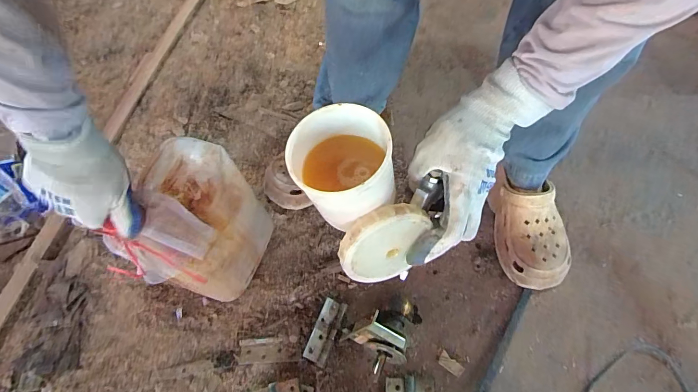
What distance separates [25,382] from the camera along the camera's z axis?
0.60 meters

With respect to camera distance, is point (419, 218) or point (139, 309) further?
point (139, 309)

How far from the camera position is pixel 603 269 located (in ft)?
2.21

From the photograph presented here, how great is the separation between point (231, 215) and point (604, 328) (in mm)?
636

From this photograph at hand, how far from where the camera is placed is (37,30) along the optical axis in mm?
258

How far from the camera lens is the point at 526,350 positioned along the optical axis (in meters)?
0.61

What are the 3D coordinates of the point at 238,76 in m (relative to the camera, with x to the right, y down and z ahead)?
(-0.280, -0.304, 0.937)

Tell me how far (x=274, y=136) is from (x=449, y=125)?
0.58 m

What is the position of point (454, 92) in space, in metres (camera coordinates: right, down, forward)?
(0.259, -0.254, 0.907)

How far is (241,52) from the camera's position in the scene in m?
0.97

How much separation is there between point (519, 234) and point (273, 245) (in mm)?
451

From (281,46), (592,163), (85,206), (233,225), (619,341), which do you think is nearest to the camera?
(85,206)

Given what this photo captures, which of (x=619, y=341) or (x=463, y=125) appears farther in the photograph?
(x=619, y=341)

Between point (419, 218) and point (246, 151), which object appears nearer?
point (419, 218)

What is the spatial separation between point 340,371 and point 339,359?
18mm

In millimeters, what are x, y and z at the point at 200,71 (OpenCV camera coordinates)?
(-381, -321, 950)

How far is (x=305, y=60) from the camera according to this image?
942 mm

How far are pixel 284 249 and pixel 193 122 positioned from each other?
1.263ft

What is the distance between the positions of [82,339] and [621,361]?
912mm

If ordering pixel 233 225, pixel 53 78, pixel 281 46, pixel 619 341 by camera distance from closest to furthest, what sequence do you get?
1. pixel 53 78
2. pixel 233 225
3. pixel 619 341
4. pixel 281 46

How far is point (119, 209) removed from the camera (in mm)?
386

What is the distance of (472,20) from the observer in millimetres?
1016

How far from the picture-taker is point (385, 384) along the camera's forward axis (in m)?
0.60
